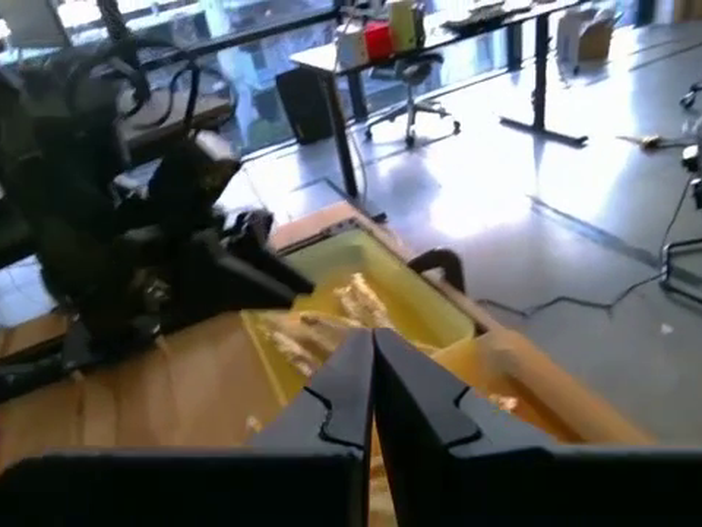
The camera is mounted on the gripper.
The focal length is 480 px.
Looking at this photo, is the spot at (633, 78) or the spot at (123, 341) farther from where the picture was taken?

The spot at (633, 78).

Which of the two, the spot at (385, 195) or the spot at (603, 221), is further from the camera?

The spot at (385, 195).

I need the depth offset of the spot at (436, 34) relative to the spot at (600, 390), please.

About 0.96 m.

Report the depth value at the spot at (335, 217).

About 0.79 m.

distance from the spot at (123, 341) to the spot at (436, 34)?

About 2.30 m.

